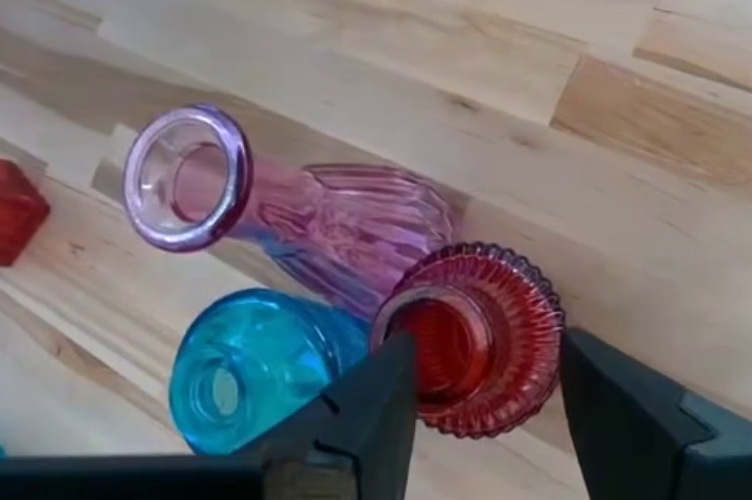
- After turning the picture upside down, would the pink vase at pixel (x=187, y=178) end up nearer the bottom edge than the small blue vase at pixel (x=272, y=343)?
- yes
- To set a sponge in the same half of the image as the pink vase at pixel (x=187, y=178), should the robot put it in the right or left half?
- left
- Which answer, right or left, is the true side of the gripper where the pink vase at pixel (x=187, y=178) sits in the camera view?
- left
